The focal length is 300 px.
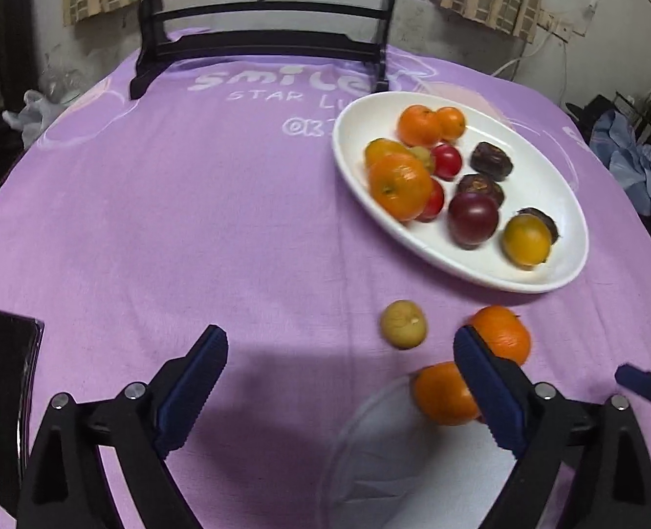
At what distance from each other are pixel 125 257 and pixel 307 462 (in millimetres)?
173

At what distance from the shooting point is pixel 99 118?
26.5 cm

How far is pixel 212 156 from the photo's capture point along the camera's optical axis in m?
0.239

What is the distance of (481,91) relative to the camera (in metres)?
0.380

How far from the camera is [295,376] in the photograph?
15.3 centimetres

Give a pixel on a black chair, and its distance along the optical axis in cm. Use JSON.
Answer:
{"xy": [266, 39], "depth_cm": 33.1}

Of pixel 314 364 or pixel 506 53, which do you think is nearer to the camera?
pixel 314 364

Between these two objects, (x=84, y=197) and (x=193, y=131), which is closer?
(x=84, y=197)

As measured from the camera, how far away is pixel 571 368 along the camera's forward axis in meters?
0.163

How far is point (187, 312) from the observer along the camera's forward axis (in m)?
0.164

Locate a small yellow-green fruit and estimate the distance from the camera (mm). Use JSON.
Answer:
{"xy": [403, 323], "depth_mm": 154}

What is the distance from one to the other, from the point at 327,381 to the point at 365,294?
0.195 feet

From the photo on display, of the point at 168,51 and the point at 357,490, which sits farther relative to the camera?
the point at 168,51

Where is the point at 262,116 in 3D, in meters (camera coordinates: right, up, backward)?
(-0.067, 0.151, -0.278)

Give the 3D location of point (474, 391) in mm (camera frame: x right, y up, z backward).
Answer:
(52, -46, -91)

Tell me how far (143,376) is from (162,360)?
0.016 metres

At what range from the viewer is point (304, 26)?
2.536ft

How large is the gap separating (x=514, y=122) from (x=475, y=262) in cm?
30.1

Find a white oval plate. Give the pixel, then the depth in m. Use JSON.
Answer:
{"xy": [546, 170], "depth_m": 0.259}

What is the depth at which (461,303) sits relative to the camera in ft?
0.614
